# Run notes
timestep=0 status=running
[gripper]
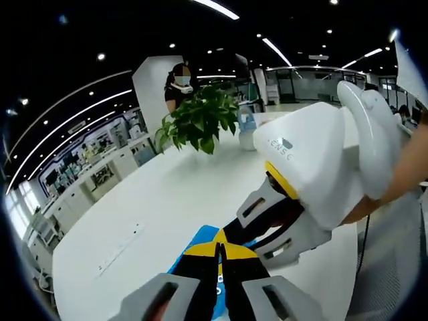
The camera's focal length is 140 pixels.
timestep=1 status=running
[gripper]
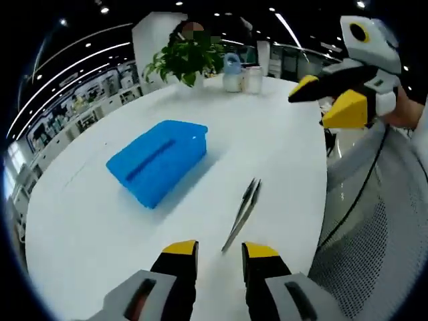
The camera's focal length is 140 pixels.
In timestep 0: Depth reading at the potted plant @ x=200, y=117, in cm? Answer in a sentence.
The potted plant @ x=200, y=117 sits 49.5cm from the camera.
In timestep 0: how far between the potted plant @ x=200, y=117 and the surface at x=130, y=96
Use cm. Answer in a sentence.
Between the potted plant @ x=200, y=117 and the surface at x=130, y=96, the distance is 458.3cm.
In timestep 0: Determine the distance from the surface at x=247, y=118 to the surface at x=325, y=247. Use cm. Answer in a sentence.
The Euclidean distance from the surface at x=247, y=118 to the surface at x=325, y=247 measures 58.5cm.
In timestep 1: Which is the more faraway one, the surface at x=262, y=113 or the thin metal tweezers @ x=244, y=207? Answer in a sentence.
Of the surface at x=262, y=113 and the thin metal tweezers @ x=244, y=207, the camera is farther from the surface at x=262, y=113.
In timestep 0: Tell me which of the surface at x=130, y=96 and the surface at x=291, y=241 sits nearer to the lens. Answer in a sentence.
Weighing the surface at x=130, y=96 against the surface at x=291, y=241 for camera distance, the nearer is the surface at x=291, y=241.
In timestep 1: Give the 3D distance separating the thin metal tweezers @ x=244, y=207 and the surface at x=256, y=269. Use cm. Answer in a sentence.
The thin metal tweezers @ x=244, y=207 and the surface at x=256, y=269 are 12.7cm apart.
